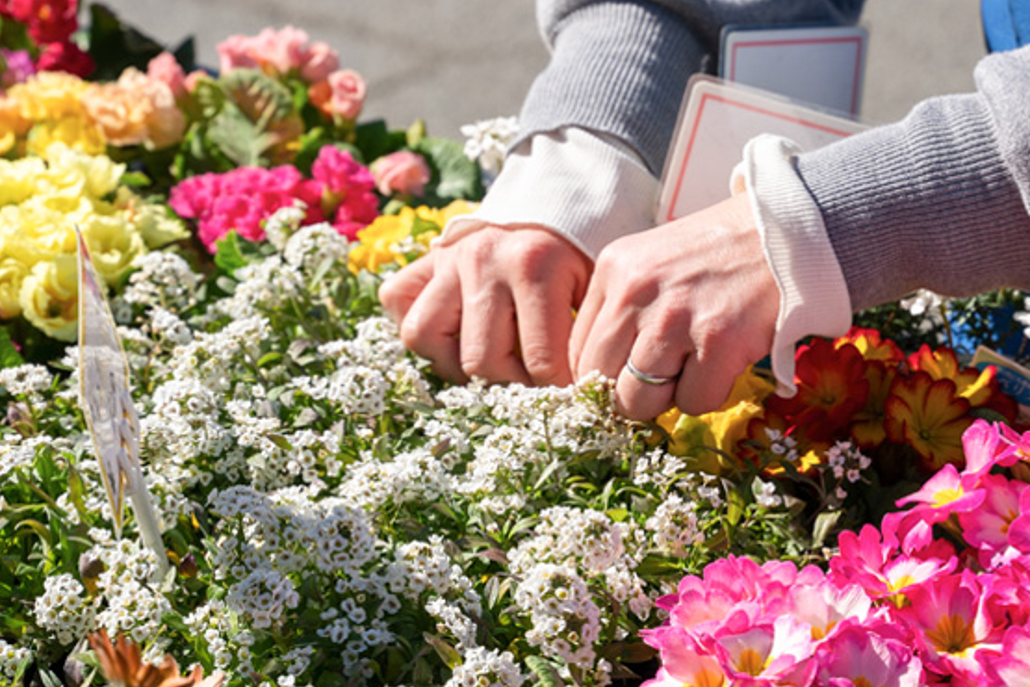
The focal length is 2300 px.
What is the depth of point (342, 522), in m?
0.874
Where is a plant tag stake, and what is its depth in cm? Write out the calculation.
Pixel: (110, 407)
Opposite edges: (77, 233), (162, 570)
Apparent size = √((162 - 77)² + (570 - 233)²) = 348 px
Actual size ≈ 12.4 cm
Distance = focal length · actual size / apparent size = 2300 · 12.4 / 348 = 82.0 cm
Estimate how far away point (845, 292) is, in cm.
94.8
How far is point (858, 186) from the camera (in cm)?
95.3
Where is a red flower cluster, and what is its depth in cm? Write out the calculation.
Pixel: (880, 400)
Opposite edges: (765, 403), (1006, 396)
Apparent size = √((1006 - 765)² + (403 - 396)²) = 241 px
Actual size ≈ 10.2 cm
Distance = focal length · actual size / apparent size = 2300 · 10.2 / 241 = 97.3 cm
